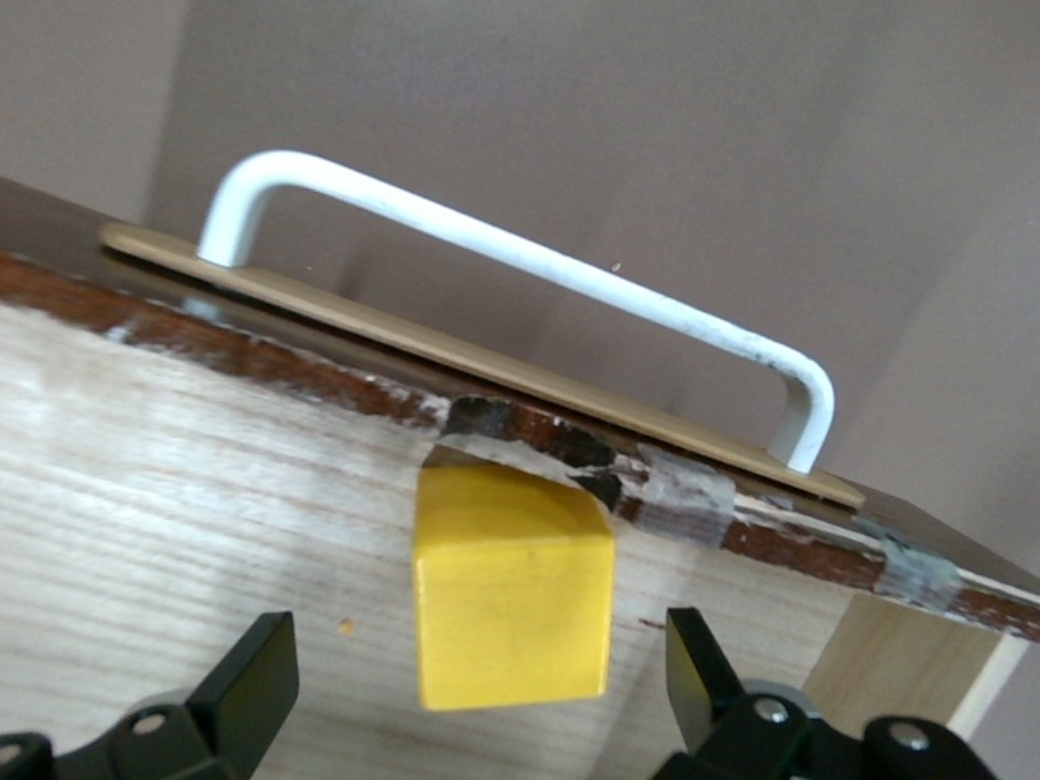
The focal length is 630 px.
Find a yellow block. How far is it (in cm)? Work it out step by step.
Pixel: (514, 545)
Endpoints: (415, 587), (611, 587)
Span in pixels = 611 - 415 = 196 px
True span ≈ 4.4 cm
Distance = focal length · true span / span in pixels = 630 · 4.4 / 196 = 14.1 cm
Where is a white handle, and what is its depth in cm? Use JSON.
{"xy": [251, 182], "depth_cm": 13.3}
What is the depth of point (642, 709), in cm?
23.0
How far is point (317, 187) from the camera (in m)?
0.136
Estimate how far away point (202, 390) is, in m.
0.177
